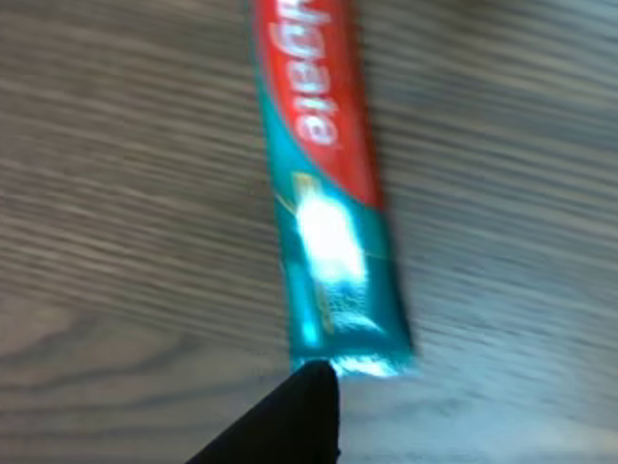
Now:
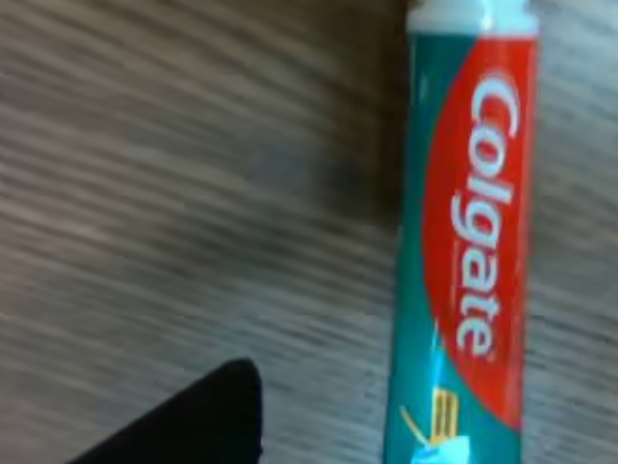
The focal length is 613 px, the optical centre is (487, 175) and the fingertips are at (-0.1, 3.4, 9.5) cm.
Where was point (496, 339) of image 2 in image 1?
[337, 131]
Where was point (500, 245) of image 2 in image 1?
[326, 58]
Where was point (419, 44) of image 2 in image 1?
out of view
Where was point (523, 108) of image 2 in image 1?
out of view
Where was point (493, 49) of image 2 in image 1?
out of view
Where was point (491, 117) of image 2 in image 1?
out of view
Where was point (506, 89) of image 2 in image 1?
out of view
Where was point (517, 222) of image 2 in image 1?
[339, 39]
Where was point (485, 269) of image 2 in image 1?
[314, 76]
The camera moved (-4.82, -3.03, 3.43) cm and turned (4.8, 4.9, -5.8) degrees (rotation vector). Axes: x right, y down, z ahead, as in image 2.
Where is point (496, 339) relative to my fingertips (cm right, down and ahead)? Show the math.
Match in image 1: (337, 131)
Lens distortion: small
With the camera's turn undone = (337, 131) rotated by (-4.8, -4.9, 5.8) degrees = (284, 164)
Parallax in x = 284 - 496 = -212 px
Pixels from centre = 284 - 487 = -203 px
Depth = (focal length * move right - pixels from centre * move ahead) / parallax = (613 * (-4.82) - (-203) * 3.43) / (-212) = (-2954.66 - (-696.29)) / (-212) = -2258.37 / (-212) = 10.7 cm
Right of the camera = (x - centre x) * depth / focal length = (496 - 487) * 10.7 / 613 = 0.2 cm
Down from the camera = (y - centre y) * depth / focal length = (339 - 175) * 10.7 / 613 = 2.9 cm
From the fingertips = (right, down, depth) - fingertips = (0.2, 2.9, 10.7) - (-0.1, 3.4, 9.5) = (0.3, -0.5, 1.2) cm
If I closed now, would that point be between the fingertips? maybe
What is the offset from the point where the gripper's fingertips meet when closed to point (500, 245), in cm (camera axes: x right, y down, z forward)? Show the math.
Match in image 1: (326, 58)
Lens distortion: small
With the camera's turn undone = (326, 58) rotated by (-4.8, -4.9, 5.8) degrees = (282, 90)
Parallax in x = 282 - 500 = -218 px
Pixels from centre = 282 - 487 = -205 px
Depth = (focal length * move right - pixels from centre * move ahead) / parallax = (613 * (-4.82) - (-205) * 3.43) / (-218) = (-2954.66 - (-703.15)) / (-218) = -2251.51 / (-218) = 10.3 cm
Right of the camera = (x - centre x) * depth / focal length = (500 - 487) * 10.3 / 613 = 0.2 cm
Down from the camera = (y - centre y) * depth / focal length = (245 - 175) * 10.3 / 613 = 1.2 cm
From the fingertips = (right, down, depth) - fingertips = (0.2, 1.2, 10.3) - (-0.1, 3.4, 9.5) = (0.3, -2.2, 0.8) cm
If I closed now, would that point be between the fingertips? no
